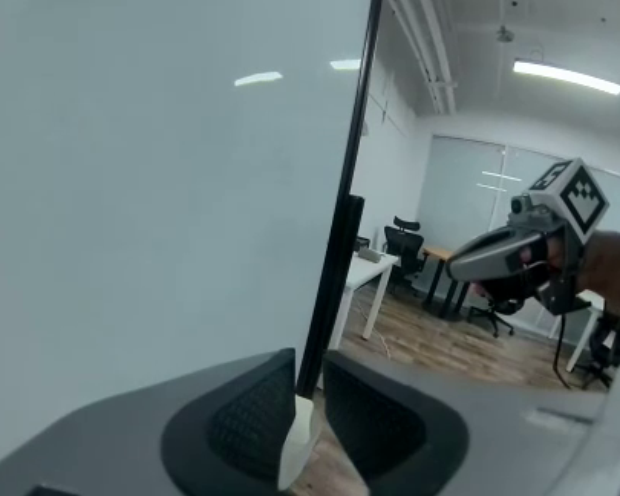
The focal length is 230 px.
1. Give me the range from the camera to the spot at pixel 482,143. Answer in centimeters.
269.5 centimeters
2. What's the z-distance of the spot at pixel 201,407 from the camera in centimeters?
6.1 centimeters
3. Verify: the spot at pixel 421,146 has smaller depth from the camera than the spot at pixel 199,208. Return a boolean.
false
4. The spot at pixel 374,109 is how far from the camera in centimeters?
205.0 centimeters
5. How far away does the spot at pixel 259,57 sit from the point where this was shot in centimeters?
10.5 centimeters
